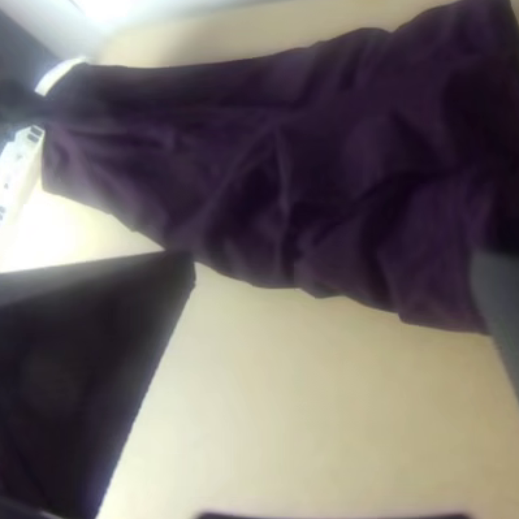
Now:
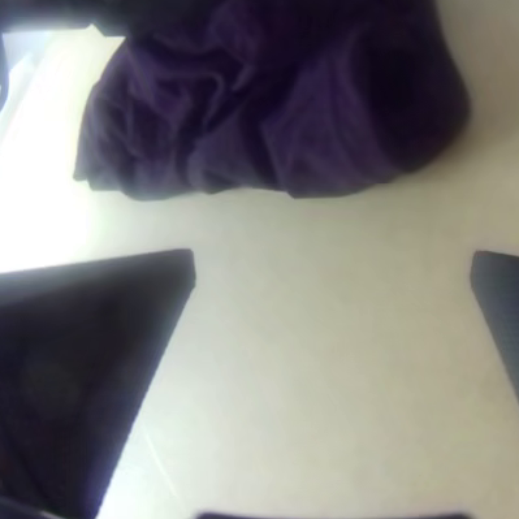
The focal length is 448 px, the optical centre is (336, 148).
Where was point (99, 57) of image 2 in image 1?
hidden
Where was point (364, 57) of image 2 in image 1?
[503, 229]
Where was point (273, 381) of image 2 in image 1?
[373, 465]
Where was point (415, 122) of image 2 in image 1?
out of view
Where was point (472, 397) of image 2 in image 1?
out of view
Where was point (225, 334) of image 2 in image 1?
[329, 421]
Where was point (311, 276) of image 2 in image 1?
[416, 387]
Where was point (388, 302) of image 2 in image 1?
[481, 417]
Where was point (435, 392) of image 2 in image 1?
[507, 486]
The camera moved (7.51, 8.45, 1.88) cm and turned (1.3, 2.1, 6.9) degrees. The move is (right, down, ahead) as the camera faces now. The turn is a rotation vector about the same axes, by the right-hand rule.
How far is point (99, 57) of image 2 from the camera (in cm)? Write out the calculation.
Same point in image 1: hidden, so can't triangulate
Depth ≈ 53.8 cm
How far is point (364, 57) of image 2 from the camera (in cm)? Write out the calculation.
Same point in image 1: (503, 229)
Lens distortion: too large to triangulate
Depth ≈ 21.8 cm
